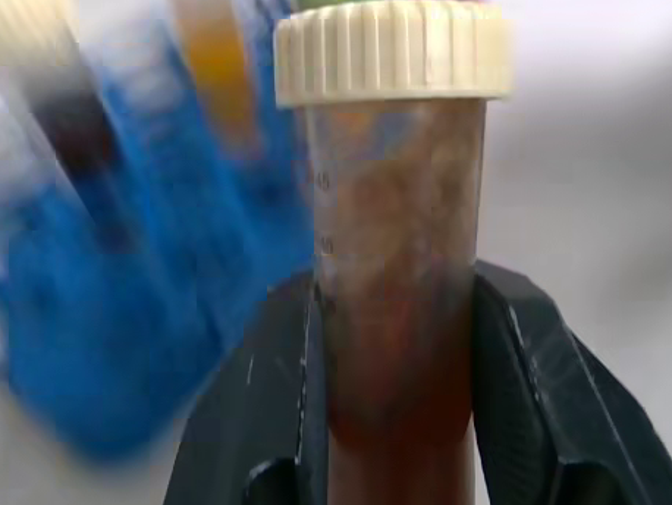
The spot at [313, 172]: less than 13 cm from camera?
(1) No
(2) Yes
2

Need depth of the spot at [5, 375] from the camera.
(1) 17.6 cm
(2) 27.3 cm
1

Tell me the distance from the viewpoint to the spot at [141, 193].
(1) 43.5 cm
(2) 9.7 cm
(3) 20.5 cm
3

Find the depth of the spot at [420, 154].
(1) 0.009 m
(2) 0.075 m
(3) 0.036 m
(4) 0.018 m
2

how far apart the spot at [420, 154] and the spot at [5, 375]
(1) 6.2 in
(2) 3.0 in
1

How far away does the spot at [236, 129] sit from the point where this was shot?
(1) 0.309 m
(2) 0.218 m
2

